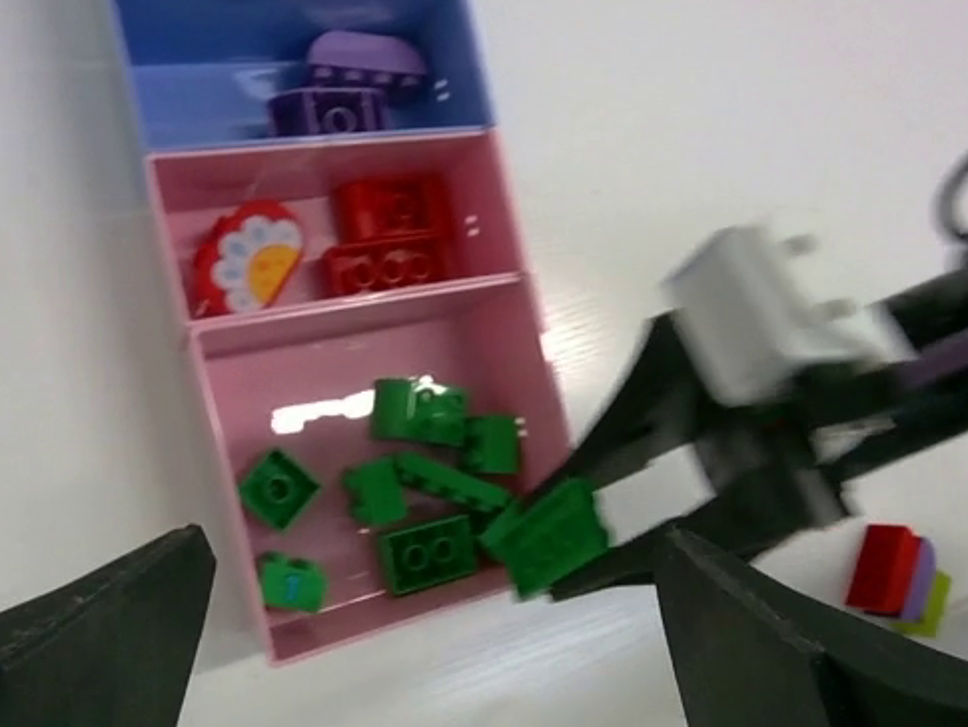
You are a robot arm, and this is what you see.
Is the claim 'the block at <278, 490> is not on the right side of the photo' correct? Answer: yes
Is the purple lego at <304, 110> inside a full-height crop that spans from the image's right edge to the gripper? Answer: no
